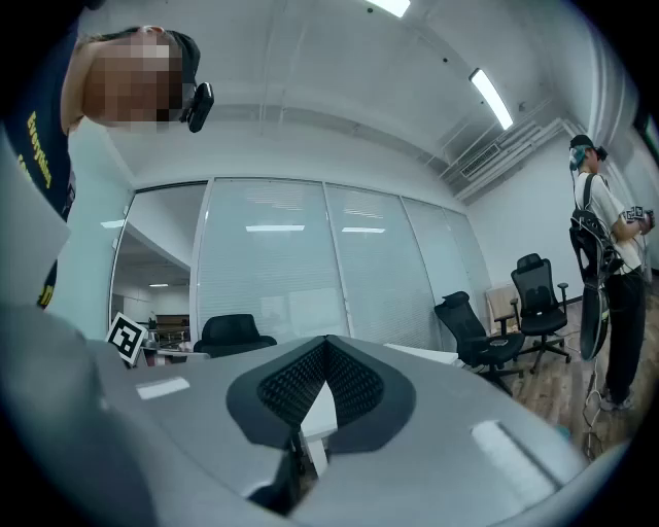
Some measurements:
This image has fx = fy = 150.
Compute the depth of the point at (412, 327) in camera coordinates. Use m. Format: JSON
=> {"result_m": 1.32}
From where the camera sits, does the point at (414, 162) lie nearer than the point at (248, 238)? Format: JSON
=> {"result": false}
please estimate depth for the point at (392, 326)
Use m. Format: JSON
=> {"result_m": 1.26}
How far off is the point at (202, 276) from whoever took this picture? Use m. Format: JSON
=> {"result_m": 0.93}
